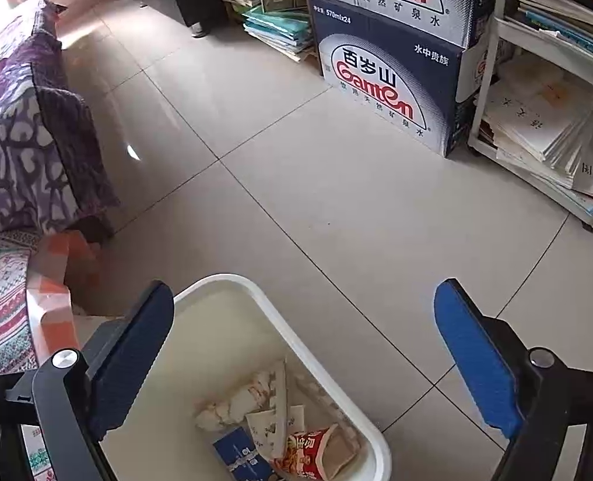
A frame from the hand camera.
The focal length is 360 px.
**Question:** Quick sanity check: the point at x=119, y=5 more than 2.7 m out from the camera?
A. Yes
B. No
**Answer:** B

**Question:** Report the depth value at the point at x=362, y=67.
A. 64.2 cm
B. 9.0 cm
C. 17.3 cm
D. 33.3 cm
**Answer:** A

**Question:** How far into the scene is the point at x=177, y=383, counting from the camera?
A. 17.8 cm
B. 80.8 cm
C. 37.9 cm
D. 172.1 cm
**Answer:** C

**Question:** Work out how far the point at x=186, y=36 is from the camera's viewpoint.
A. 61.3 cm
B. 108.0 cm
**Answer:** B

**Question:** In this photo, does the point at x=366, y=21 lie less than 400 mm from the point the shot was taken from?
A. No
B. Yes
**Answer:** A

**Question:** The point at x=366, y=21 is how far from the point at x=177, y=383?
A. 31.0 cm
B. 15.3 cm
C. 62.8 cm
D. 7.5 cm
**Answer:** C

